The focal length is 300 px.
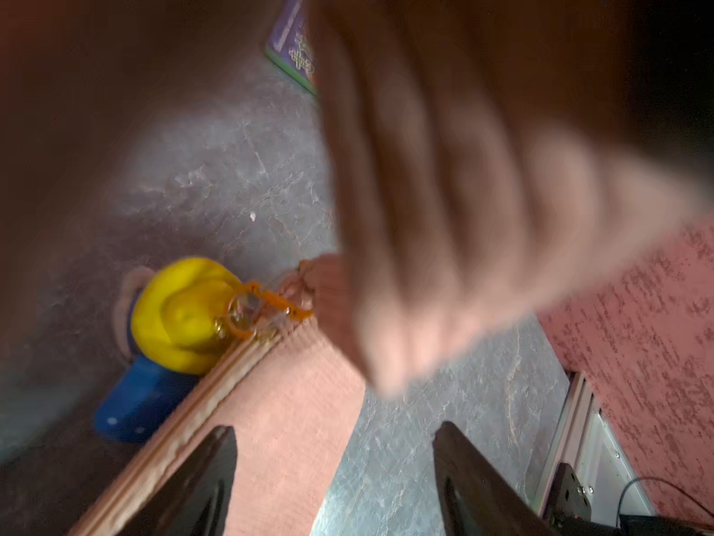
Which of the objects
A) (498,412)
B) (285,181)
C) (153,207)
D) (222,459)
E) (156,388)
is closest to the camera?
(222,459)

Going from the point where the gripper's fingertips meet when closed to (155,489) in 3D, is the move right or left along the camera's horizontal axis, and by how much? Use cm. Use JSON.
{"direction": "left", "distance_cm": 6.9}

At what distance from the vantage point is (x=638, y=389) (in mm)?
571

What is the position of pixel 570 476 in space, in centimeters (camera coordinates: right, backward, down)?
(29.8, -45.2, 27.5)

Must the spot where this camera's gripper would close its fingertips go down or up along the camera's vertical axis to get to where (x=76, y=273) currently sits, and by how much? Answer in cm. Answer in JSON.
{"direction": "up", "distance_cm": 4.7}

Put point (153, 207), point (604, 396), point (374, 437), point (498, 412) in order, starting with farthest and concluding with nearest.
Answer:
point (604, 396) > point (498, 412) > point (374, 437) > point (153, 207)

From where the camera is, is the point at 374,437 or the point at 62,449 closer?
the point at 62,449

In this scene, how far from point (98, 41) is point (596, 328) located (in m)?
0.786

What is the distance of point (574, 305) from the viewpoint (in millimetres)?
593

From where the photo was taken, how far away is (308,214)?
316 mm

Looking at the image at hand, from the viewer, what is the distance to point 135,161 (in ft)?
0.726

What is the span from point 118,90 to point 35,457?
24.5cm

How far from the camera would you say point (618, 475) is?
0.568m

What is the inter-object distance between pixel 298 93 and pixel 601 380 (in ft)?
2.301

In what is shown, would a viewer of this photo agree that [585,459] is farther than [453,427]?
Yes

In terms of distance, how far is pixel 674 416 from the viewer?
551 millimetres

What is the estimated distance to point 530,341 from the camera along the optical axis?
53.6cm

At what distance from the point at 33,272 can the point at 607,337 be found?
30.14 inches

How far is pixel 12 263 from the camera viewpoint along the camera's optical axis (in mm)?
161

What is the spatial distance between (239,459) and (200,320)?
0.077 meters

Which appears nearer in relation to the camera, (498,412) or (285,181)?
(285,181)

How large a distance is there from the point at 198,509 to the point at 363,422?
0.227 meters

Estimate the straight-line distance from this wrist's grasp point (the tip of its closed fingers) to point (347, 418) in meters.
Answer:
0.146

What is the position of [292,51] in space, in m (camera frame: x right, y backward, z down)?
(-0.082, -0.372, -0.255)

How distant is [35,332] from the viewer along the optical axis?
15.8 cm

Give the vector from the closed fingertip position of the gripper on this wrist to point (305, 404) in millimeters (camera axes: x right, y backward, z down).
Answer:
(-26, -95, 31)

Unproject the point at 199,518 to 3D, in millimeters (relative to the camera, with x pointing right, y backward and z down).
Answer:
(-40, -73, 59)
